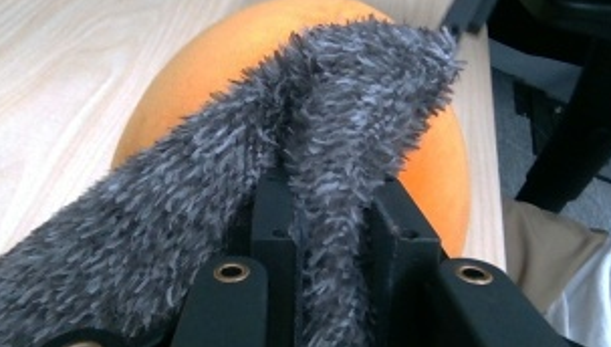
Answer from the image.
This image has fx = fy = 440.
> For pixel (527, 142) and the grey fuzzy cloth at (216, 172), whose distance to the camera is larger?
The farther one is pixel (527, 142).
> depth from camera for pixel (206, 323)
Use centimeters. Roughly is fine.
About 6 cm from the camera.
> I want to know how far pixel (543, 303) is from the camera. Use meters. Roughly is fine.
The camera is 0.33 m from pixel (543, 303).
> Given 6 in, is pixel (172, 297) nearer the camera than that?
yes
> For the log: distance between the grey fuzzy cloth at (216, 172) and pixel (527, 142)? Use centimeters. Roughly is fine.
Around 144 cm.
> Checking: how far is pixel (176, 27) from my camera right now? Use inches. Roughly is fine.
Roughly 11 in.
